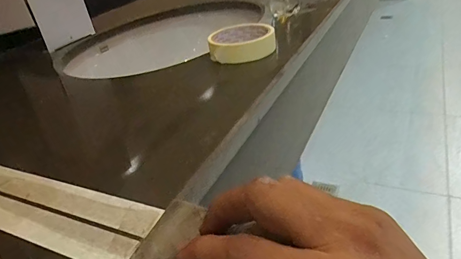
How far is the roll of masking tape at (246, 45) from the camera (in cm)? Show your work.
Edges: (208, 48), (275, 37)
Real size ≈ 9.3 cm
Size in pixels = √((275 − 208)² + (48 − 37)²) = 68 px
Focal length ≈ 350 px
Depth = focal length × real size ÷ size in pixels = 350 × 9.3 ÷ 68 = 47.9 cm
